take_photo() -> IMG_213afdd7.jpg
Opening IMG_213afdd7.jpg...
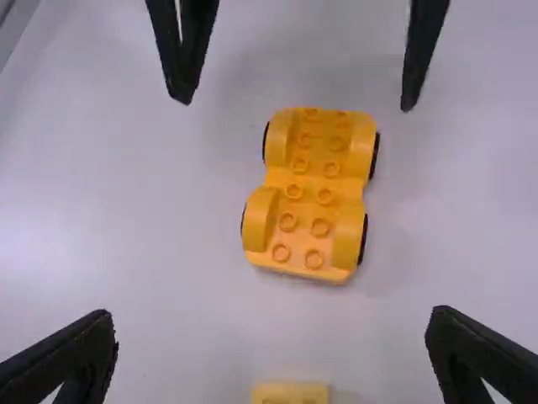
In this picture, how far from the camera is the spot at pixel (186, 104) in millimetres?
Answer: Approx. 156 mm.
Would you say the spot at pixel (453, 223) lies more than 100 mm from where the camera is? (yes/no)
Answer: Yes.
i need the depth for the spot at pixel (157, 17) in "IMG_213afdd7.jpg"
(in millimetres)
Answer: Approx. 131 mm.
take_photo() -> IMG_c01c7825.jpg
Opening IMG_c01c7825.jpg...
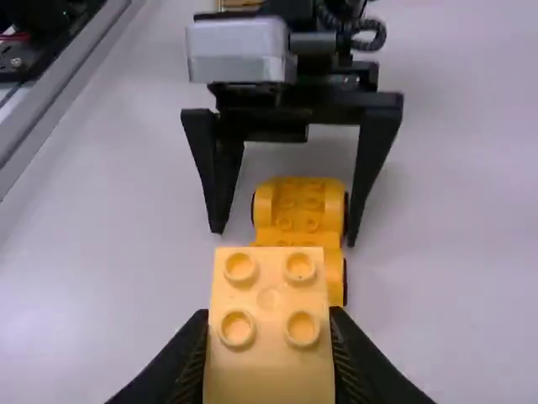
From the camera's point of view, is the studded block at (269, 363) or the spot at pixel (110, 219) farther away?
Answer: The spot at pixel (110, 219).
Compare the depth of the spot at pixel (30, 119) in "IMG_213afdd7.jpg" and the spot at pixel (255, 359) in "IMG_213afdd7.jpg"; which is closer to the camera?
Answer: The spot at pixel (255, 359) in "IMG_213afdd7.jpg".
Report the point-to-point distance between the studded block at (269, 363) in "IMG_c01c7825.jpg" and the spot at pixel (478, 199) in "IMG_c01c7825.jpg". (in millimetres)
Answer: Approx. 205 mm.
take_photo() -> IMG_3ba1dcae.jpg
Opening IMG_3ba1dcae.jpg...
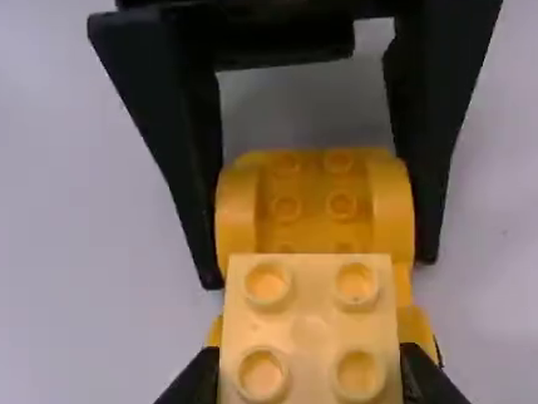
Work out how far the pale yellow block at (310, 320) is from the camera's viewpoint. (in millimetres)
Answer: Approx. 88 mm.
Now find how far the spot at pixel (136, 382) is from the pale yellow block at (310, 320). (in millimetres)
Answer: Approx. 85 mm.
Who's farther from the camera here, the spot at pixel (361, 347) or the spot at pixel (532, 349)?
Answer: The spot at pixel (532, 349).
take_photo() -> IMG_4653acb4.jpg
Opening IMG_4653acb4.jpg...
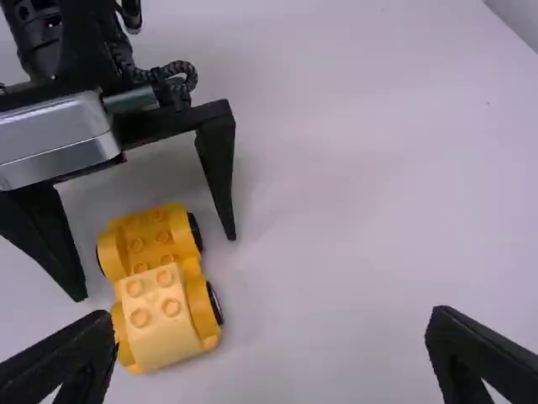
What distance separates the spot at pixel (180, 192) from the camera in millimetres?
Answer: Approx. 244 mm.
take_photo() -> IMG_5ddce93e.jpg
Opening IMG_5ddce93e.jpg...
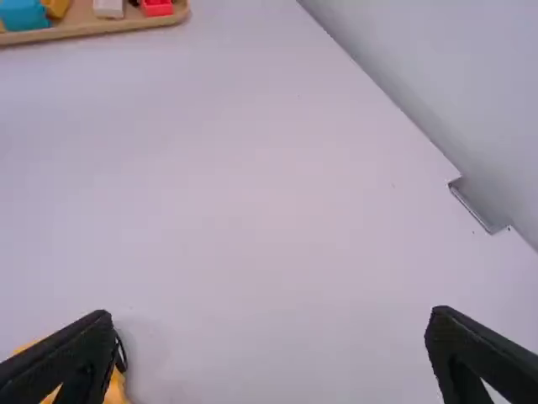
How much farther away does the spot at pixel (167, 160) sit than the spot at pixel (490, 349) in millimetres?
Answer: Approx. 234 mm.
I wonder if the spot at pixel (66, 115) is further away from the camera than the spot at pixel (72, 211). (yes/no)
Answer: Yes.
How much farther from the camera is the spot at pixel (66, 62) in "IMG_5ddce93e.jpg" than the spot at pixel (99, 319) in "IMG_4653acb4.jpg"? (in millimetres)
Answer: 262 mm.
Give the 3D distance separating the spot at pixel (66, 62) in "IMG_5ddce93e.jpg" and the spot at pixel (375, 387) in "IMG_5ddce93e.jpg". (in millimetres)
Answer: Approx. 422 mm.
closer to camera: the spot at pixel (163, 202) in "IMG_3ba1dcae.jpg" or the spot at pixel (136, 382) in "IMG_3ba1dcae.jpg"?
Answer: The spot at pixel (136, 382) in "IMG_3ba1dcae.jpg".
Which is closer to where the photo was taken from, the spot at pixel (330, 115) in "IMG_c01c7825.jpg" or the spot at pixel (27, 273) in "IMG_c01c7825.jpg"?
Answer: The spot at pixel (330, 115) in "IMG_c01c7825.jpg".
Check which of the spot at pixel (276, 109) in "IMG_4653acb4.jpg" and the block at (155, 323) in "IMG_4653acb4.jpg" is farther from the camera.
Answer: The spot at pixel (276, 109) in "IMG_4653acb4.jpg".
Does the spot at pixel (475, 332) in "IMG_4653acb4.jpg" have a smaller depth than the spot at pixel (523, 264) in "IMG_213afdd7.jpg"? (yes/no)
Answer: Yes.
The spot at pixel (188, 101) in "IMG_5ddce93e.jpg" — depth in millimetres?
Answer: Approx. 347 mm.
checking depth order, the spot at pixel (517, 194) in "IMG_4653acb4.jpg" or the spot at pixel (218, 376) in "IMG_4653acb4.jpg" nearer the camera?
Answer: The spot at pixel (218, 376) in "IMG_4653acb4.jpg".
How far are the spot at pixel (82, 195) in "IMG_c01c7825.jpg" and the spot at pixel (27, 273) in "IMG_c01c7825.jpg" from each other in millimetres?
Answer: Approx. 73 mm.
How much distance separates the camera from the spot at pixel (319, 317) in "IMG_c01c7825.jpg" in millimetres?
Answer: Approx. 85 mm.
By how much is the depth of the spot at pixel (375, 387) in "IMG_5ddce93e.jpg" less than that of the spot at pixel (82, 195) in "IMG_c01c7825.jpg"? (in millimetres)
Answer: 53 mm.
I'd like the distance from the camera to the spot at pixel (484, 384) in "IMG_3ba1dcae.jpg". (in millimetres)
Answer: Approx. 135 mm.
